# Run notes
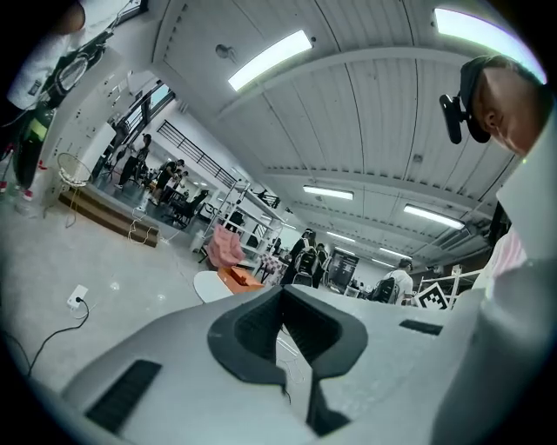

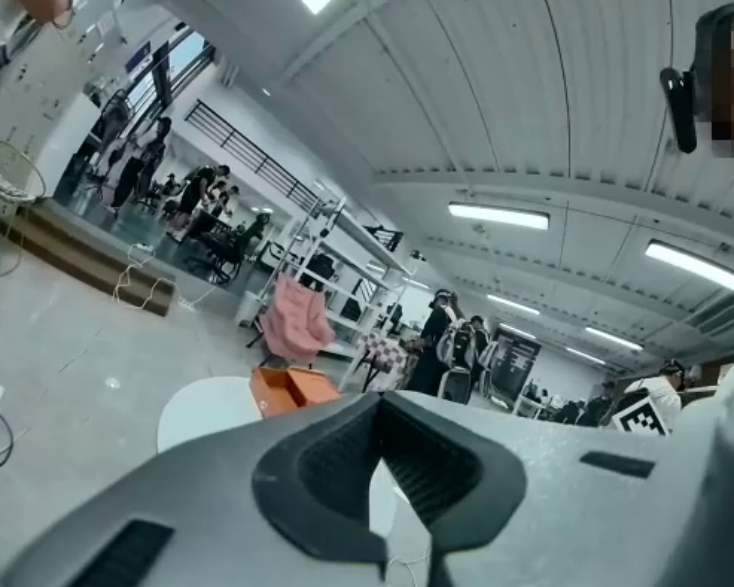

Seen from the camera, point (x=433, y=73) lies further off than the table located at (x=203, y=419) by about 1.03 m.
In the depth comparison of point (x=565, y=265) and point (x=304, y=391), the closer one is point (x=304, y=391).
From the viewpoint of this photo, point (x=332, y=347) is 3.37 m away.
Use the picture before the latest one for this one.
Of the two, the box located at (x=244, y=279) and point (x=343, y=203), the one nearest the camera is the box located at (x=244, y=279).
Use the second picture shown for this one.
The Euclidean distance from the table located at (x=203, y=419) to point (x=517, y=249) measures 4.16 m.
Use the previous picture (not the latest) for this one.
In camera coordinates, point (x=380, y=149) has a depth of 1.62 m.
